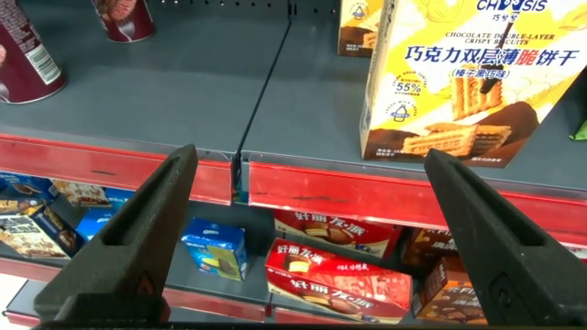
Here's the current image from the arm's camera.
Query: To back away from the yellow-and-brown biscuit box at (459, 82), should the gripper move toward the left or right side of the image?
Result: left
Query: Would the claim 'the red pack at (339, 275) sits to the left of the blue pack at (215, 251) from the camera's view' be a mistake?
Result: yes
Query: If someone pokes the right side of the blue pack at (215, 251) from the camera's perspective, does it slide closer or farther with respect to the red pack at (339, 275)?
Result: farther
